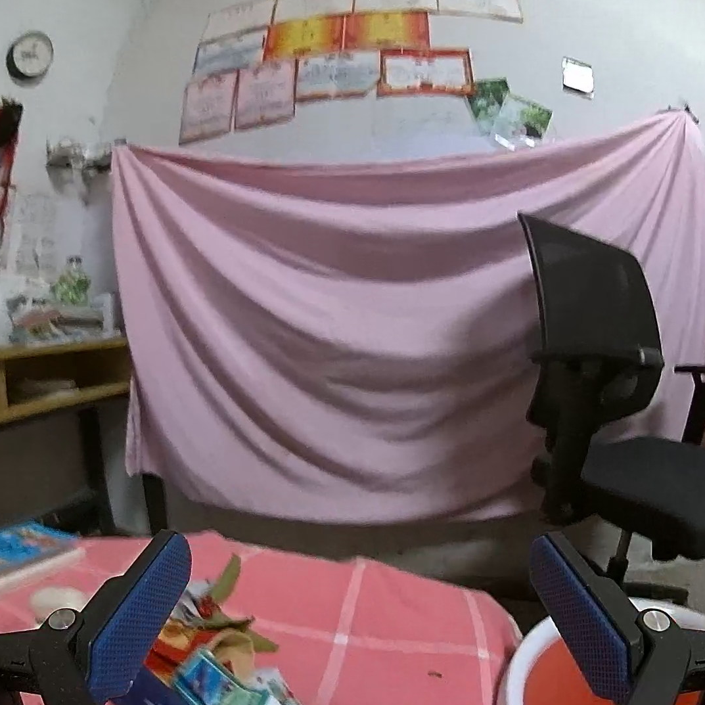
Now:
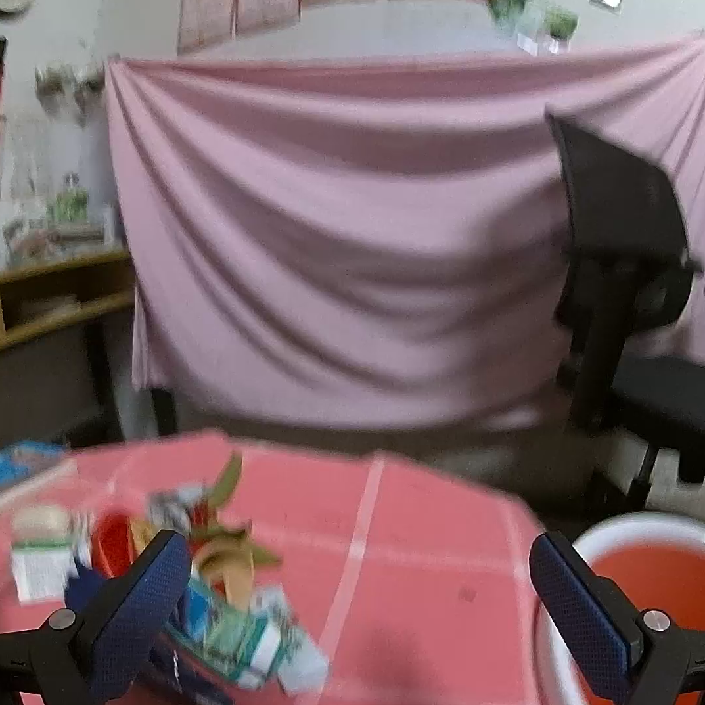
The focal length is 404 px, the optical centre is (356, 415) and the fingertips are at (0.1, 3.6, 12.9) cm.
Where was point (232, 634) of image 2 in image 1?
[240, 703]
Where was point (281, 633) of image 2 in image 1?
[280, 702]
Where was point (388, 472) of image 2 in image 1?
[368, 574]
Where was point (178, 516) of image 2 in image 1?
[188, 607]
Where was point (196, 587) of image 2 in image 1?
[211, 662]
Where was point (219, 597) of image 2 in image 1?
[228, 673]
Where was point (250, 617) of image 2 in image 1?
[254, 690]
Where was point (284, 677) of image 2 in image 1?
out of view
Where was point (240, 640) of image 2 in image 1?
out of view
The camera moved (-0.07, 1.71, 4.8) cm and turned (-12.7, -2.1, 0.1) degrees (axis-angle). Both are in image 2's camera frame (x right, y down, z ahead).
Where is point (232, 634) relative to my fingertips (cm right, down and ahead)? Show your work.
Match in image 1: (240, 703)
Lens distortion: too large to triangulate
Estimated depth: about 14.8 cm
Right of the camera: about -5.3 cm
Down from the camera: about 9.3 cm
Offset = (right, down, depth) - fingertips = (-5.3, 9.3, 14.8) - (0.1, 3.6, 12.9) = (-5.4, 5.7, 1.9) cm
Is that point where the fingertips would close? no
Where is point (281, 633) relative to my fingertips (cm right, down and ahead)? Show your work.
Match in image 1: (280, 702)
Lens distortion: too large to triangulate
Estimated depth: about 15.9 cm
Right of the camera: about -3.4 cm
Down from the camera: about 9.7 cm
Offset = (right, down, depth) - fingertips = (-3.4, 9.7, 15.9) - (0.1, 3.6, 12.9) = (-3.5, 6.1, 3.0) cm
Is that point where the fingertips would close? no
